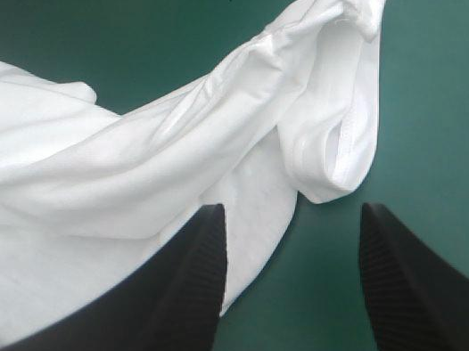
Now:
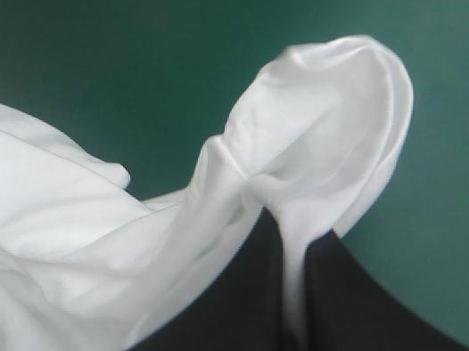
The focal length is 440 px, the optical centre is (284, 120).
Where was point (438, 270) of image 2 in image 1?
[433, 148]
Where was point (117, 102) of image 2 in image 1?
[65, 24]
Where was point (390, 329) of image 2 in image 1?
on the gripper
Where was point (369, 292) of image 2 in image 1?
on the gripper
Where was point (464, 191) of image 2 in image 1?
[454, 63]
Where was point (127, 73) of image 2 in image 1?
out of view
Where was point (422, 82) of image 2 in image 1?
out of view
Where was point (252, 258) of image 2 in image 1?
on the gripper
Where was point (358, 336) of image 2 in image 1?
on the gripper
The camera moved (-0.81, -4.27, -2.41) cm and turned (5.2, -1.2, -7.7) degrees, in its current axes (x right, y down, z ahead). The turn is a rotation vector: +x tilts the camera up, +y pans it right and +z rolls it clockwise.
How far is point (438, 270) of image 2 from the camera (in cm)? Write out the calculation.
Match in image 1: (433, 148)
Lens distortion: small
With the camera's turn undone = (433, 148) rotated by (-5.2, 1.2, 7.7) degrees = (437, 210)
Shift in y = 210 − 270 = -60 px
Pixels from centre = 210 − 120 = 90 px
Depth = (focal length × move down − pixels from centre × move ahead) ÷ shift = (440 × (-4.27) − 90 × (-2.41)) ÷ (-60) = (-1878.8 − (-216.9)) ÷ (-60) = -1661.9 ÷ (-60) = 27.7 cm
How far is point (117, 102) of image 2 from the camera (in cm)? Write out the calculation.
Match in image 1: (65, 24)
Lens distortion: small
With the camera's turn undone = (65, 24) rotated by (-5.2, 1.2, 7.7) degrees = (92, 39)
Shift in y = 39 − 102 = -63 px
Pixels from centre = 39 − 120 = -81 px
Depth = (focal length × move down − pixels from centre × move ahead) ÷ shift = (440 × (-4.27) − (-81) × (-2.41)) ÷ (-63) = (-1878.8 − 195.21) ÷ (-63) = -2074.01 ÷ (-63) = 32.9 cm
